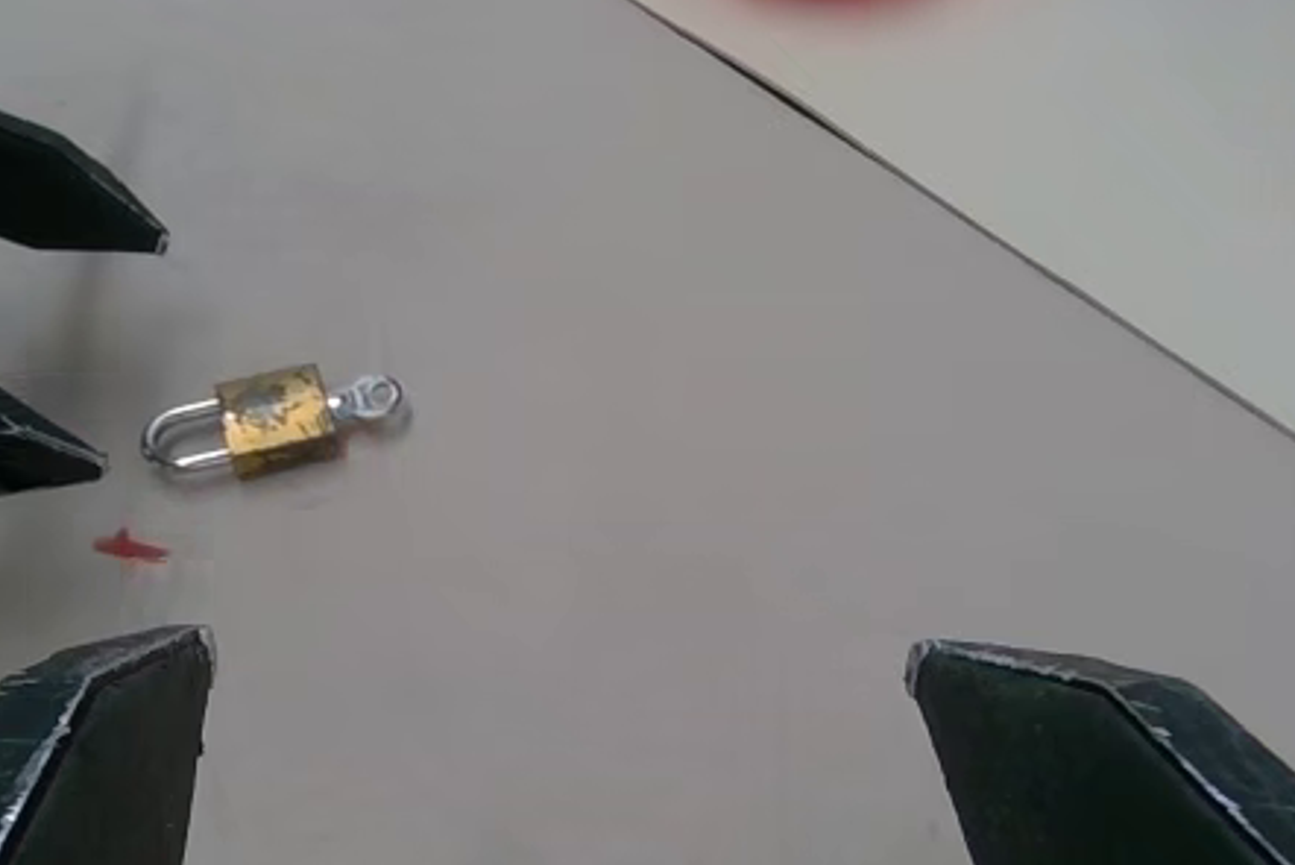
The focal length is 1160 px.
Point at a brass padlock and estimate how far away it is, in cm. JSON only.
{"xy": [282, 417], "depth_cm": 26.0}
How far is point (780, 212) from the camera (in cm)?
31.7
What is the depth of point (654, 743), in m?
0.216
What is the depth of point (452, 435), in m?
0.265
